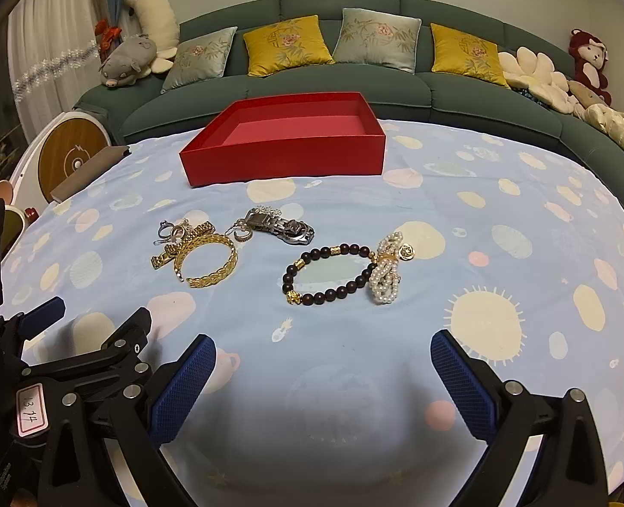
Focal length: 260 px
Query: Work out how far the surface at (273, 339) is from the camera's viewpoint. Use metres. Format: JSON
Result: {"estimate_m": 0.162}
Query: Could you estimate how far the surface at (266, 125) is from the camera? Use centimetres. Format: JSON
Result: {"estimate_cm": 44.0}
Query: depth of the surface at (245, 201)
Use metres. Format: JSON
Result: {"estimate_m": 0.272}
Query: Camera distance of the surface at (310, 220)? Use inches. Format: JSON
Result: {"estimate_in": 9.5}
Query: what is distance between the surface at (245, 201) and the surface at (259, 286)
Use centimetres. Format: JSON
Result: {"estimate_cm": 11.6}
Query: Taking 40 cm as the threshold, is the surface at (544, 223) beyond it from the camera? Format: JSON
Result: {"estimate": false}
